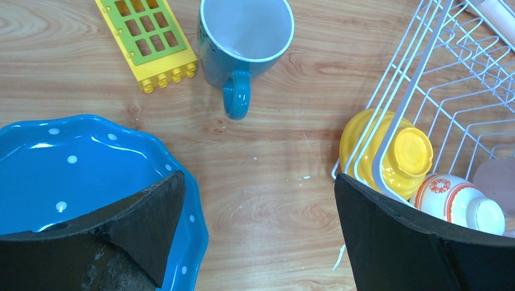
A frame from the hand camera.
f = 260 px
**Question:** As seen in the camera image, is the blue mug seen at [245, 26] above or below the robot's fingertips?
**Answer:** above

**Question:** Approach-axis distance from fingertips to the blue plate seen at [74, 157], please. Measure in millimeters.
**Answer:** 46 millimeters

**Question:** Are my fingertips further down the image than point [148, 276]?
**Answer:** no

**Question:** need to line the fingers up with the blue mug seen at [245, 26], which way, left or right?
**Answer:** left

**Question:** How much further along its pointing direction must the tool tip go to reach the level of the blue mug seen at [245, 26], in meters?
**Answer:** 0.194 meters

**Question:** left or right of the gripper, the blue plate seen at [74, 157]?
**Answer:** left

